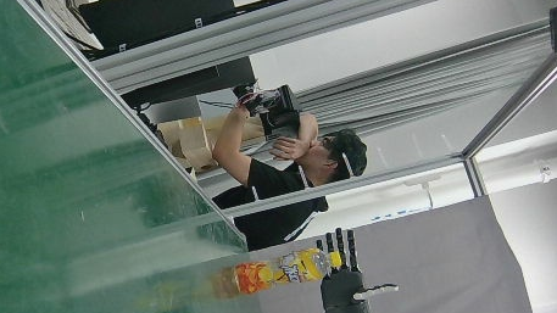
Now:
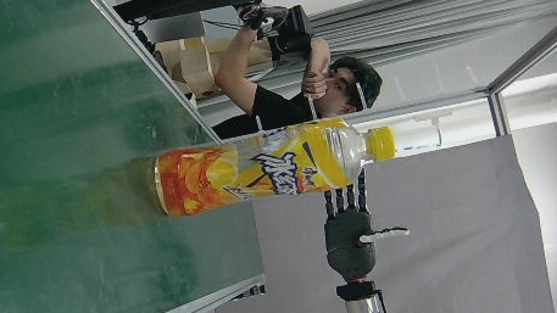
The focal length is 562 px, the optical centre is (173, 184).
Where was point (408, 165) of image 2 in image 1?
[397, 226]
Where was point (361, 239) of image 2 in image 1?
[354, 296]
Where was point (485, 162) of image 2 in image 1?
[467, 221]
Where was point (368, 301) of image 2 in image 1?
out of view
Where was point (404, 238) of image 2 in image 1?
[395, 295]
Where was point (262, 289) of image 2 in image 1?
out of view
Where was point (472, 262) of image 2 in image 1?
out of view
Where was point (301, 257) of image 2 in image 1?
out of view
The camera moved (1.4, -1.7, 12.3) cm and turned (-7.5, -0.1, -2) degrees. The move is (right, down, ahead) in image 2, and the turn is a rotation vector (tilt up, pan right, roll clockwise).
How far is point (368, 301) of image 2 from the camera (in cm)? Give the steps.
Match in image 1: out of view, so can't triangulate
Estimated depth ≈ 127.8 cm
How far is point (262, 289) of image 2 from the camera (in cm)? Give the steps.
Match in image 1: out of view, so can't triangulate
Estimated depth ≈ 144.7 cm
